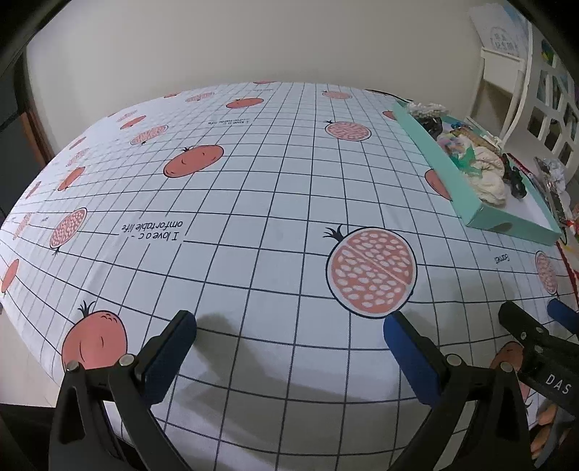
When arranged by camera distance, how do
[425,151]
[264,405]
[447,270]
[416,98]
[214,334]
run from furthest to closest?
1. [416,98]
2. [425,151]
3. [447,270]
4. [214,334]
5. [264,405]

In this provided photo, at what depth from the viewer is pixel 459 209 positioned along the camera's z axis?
0.552 ft

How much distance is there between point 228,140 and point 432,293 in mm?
264

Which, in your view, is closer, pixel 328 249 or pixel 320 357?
pixel 320 357

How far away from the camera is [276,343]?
0.11m

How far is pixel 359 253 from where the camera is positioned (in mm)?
142

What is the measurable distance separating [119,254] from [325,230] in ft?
0.54

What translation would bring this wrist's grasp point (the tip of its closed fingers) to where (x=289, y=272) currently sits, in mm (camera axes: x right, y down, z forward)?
(1, -21, 4)

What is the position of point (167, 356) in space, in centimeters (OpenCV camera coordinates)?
(-4.9, 4.3, 7.3)

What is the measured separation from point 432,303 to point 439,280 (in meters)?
0.02

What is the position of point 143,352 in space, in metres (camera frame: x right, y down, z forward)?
(-0.056, 0.040, 0.066)

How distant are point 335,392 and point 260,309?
0.198ft

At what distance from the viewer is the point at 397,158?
0.22 m

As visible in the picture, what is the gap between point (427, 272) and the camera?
5.22 inches

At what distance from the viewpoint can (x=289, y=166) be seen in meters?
0.20

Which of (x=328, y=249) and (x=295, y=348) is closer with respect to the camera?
(x=295, y=348)

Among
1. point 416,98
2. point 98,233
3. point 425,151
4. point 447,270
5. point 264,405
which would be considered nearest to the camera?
point 264,405

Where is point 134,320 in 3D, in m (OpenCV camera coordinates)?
(-0.098, 0.045, 0.111)

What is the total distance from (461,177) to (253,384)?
235 mm

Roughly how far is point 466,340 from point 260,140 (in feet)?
0.91

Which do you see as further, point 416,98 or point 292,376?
point 416,98

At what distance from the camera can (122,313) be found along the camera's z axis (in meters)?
0.11

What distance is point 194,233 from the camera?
15.3 cm

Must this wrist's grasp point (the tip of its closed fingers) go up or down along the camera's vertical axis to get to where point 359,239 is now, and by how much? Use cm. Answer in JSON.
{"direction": "up", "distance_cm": 4.2}

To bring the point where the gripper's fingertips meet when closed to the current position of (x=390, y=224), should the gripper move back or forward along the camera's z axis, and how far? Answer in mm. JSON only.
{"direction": "forward", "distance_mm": 29}

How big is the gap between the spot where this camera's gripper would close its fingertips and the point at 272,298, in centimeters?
1.3

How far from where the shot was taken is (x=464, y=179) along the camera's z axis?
153 mm
